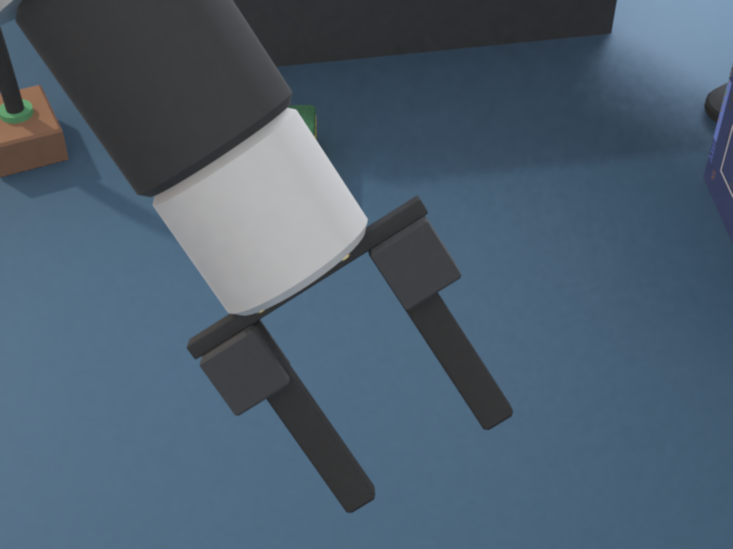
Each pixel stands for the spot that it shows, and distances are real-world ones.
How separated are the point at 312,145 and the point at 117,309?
0.38 m

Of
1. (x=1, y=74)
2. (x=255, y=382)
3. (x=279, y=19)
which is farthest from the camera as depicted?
(x=279, y=19)

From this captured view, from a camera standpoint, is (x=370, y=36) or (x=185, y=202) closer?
(x=185, y=202)

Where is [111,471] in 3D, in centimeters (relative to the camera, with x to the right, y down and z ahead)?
(-14.2, 11.0, 64.0)

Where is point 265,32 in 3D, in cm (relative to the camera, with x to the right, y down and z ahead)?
(-8.1, -19.4, 91.7)

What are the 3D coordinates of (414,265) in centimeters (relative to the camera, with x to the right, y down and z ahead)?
(1.7, -0.3, 39.9)

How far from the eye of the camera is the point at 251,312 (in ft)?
1.29

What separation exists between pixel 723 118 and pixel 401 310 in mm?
264

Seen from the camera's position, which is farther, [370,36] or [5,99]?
[370,36]

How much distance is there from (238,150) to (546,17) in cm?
64.1

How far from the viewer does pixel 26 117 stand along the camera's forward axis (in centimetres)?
83.4

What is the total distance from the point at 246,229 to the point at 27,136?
498mm

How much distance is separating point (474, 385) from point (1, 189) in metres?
0.52

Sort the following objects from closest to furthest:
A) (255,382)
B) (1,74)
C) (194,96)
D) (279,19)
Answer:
(194,96)
(255,382)
(1,74)
(279,19)

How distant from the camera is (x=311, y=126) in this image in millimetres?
828

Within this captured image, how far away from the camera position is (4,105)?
0.83 meters

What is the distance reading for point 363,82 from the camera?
92.4 centimetres

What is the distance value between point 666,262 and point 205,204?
0.47m

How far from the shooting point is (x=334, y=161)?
0.85 meters

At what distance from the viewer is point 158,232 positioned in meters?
0.79

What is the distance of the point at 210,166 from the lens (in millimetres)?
371

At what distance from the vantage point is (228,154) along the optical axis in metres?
0.37

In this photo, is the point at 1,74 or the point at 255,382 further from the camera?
the point at 1,74
